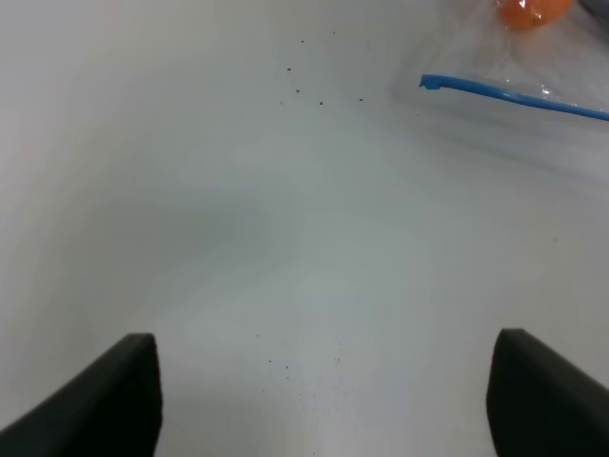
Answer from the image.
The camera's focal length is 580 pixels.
### Let me know the depth of pixel (526, 325). I need it in mm. Tell me briefly.
The distance between the lens and pixel (526, 325) is 400 mm.

### How far back from the lens is pixel (463, 34)? I need it in mm. Tell me briefly.
Pixel (463, 34) appears at a camera distance of 543 mm.

### Let me know the depth of pixel (93, 134). I need it in mm. Tell me briefly.
The picture puts pixel (93, 134) at a depth of 458 mm.

### Pixel (204, 389) from pixel (367, 425), distance? I need it in mm. Tell me briefly.
The estimated distance from pixel (367, 425) to pixel (204, 389) is 104 mm.

